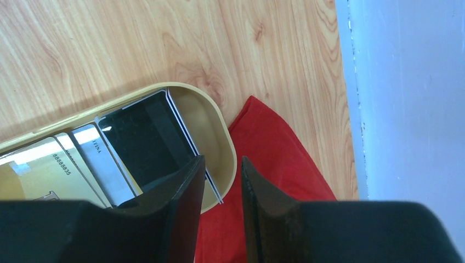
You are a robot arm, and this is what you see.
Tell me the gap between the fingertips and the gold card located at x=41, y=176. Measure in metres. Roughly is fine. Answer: It's 0.14 metres.
